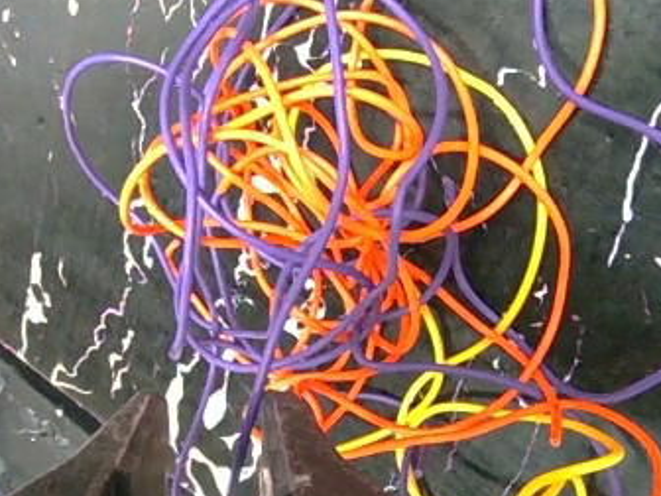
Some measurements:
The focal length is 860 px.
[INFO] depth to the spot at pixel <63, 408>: 289 millimetres
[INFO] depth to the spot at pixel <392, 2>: 175 millimetres
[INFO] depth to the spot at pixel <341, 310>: 213 millimetres
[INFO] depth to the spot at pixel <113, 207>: 250 millimetres
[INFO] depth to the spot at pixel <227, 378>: 243 millimetres
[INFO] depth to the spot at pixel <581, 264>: 183 millimetres
